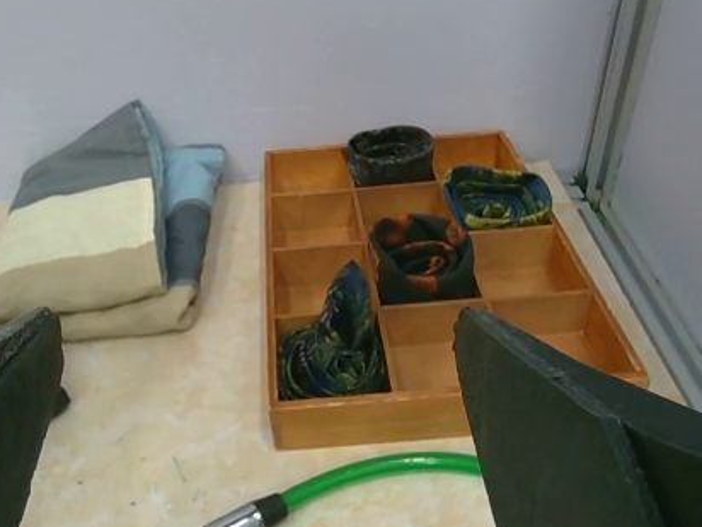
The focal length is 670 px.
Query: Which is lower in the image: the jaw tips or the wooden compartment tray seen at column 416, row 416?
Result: the wooden compartment tray seen at column 416, row 416
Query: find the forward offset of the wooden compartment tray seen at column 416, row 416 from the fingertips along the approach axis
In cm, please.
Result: 11.9 cm
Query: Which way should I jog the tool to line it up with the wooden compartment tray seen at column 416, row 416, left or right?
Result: right
